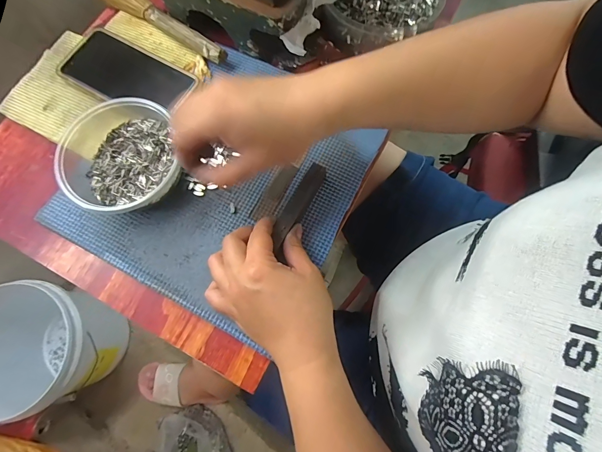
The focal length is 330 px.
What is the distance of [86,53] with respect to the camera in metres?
0.381

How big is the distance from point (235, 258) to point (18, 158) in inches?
11.70

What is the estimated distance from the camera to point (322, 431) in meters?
0.235

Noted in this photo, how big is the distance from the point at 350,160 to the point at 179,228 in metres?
0.187

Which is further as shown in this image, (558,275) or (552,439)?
(558,275)

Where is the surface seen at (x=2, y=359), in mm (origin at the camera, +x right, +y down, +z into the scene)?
(-726, 324, 799)

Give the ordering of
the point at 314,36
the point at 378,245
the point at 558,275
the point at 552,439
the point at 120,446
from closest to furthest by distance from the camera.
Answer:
the point at 552,439 → the point at 558,275 → the point at 314,36 → the point at 378,245 → the point at 120,446

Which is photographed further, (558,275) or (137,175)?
(137,175)

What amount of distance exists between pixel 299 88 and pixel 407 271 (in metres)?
0.247

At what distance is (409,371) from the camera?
27.0cm

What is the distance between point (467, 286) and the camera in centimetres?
23.2

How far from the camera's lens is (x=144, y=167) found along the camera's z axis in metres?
0.322

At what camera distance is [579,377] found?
15.5 cm

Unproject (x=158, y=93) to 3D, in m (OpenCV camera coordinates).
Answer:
(-0.157, -0.146, 0.362)

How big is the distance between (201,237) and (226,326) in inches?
3.47

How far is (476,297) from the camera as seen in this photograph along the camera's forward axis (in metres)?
0.214

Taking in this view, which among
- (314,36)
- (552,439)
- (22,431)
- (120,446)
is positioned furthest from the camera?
(120,446)

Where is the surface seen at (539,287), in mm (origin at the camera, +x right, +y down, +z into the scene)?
(133, 34, 183)

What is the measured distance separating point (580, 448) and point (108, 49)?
51.3 cm

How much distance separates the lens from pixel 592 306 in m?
0.164

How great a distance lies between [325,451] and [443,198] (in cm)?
34.9

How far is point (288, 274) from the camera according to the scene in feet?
0.837

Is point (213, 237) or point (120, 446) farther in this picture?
point (120, 446)
